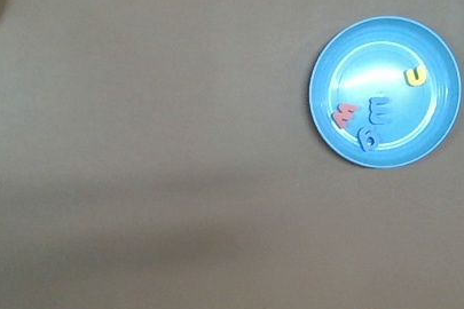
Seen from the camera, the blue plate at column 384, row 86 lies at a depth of sixty centimetres.
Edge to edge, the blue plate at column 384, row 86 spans twenty centimetres.
